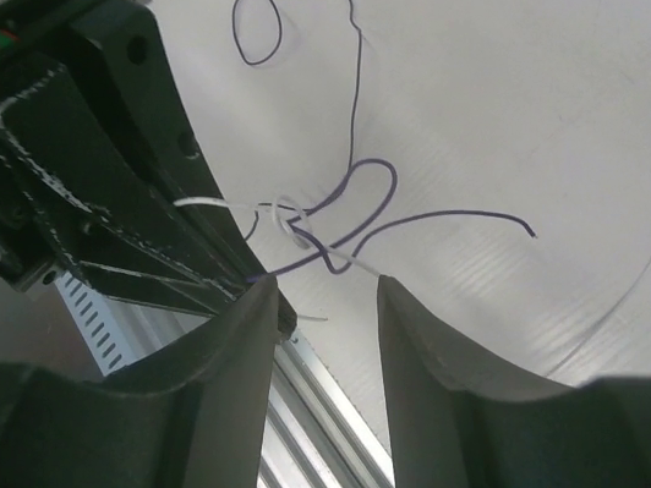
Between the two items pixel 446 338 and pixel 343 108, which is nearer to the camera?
pixel 446 338

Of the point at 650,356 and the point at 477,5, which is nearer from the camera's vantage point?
the point at 650,356

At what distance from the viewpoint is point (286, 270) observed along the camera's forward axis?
0.35 m

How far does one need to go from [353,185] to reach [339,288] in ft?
0.24

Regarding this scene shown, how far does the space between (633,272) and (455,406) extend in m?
0.26

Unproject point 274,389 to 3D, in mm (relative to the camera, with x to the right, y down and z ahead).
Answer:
(-37, 105, 344)

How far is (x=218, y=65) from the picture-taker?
15.70 inches

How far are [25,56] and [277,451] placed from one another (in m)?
0.30

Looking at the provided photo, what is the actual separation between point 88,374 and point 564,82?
0.43m

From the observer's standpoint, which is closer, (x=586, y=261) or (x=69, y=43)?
(x=69, y=43)

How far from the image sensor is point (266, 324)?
0.446ft

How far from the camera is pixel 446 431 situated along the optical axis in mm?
69

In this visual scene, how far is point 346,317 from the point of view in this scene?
1.087 ft

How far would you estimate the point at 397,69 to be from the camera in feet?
1.12

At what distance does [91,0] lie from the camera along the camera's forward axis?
0.12 metres

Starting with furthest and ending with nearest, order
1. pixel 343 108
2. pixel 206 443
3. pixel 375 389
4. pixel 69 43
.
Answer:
1. pixel 343 108
2. pixel 375 389
3. pixel 69 43
4. pixel 206 443

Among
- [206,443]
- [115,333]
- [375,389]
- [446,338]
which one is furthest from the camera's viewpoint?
[115,333]

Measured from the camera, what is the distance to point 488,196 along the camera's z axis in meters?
0.31

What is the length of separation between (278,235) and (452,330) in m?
0.27

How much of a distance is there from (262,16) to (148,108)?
0.29m

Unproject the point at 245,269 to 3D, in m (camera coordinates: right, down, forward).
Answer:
(-0.028, 0.009, 0.167)

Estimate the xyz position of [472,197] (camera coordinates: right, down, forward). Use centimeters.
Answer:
(9.6, -3.0, 31.0)

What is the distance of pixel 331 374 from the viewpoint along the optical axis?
0.33m
